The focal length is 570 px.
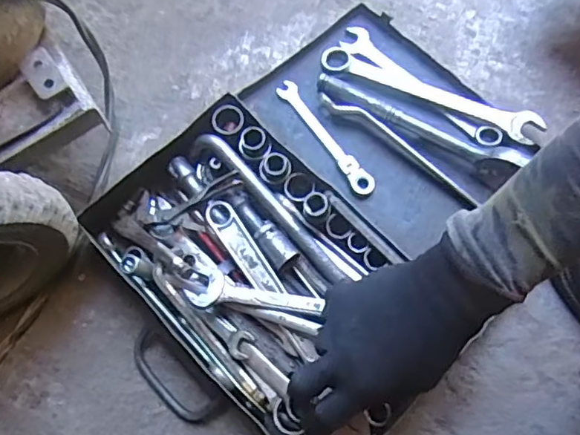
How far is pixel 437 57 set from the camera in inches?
25.52

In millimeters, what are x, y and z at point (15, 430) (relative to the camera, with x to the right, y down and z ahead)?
(-253, 196, 514)

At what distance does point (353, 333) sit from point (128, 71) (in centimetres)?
41.5

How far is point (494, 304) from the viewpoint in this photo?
36.5 cm

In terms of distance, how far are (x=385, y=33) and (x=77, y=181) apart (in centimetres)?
37.4

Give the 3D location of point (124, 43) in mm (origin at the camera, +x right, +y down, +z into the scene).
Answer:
(-190, -200, 654)

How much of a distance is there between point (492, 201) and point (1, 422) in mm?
469

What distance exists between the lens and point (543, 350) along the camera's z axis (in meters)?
0.535

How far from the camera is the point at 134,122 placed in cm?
62.1

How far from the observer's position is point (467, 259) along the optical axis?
366 millimetres

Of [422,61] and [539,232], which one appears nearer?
[539,232]

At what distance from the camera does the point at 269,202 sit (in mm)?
536

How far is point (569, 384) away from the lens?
0.522m

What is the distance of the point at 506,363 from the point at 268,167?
292 mm

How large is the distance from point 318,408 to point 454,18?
480 millimetres

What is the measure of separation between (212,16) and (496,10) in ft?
1.090

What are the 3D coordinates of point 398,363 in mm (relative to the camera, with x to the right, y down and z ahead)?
(75, 101, 389)

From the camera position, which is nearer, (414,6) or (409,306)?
(409,306)

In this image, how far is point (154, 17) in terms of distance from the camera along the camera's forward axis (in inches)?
26.34

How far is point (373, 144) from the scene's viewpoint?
590 mm

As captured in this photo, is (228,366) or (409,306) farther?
(228,366)

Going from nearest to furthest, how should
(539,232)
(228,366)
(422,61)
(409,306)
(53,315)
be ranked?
(539,232)
(409,306)
(228,366)
(53,315)
(422,61)

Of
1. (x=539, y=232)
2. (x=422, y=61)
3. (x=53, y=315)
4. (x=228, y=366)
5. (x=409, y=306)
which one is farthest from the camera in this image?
(x=422, y=61)
